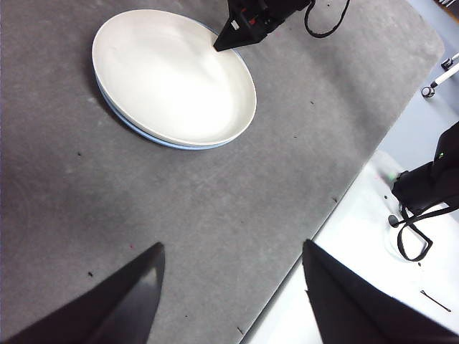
Give me the in-plane correction for aiming the gripper at the white plate @ 187,93. Report lengths in mm.
62 mm to the left, 19 mm up
If I'm looking through this camera, how far away is the white plate @ 187,93 (mm)?
Approx. 422 mm
